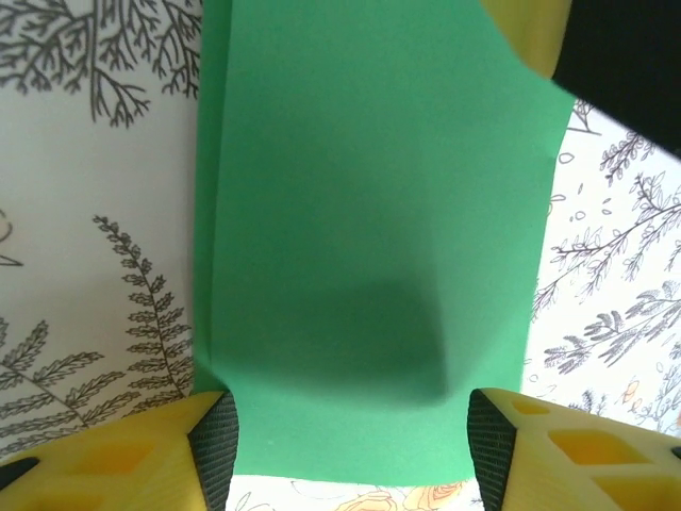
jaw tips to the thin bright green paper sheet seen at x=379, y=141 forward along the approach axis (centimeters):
2.0
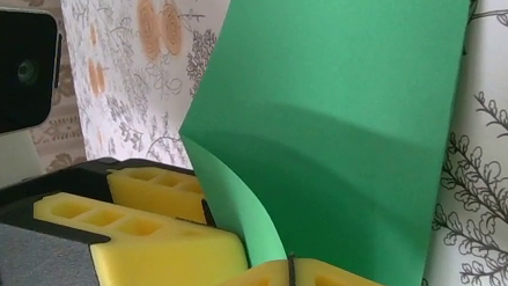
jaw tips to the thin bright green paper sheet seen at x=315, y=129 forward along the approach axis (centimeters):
4.0
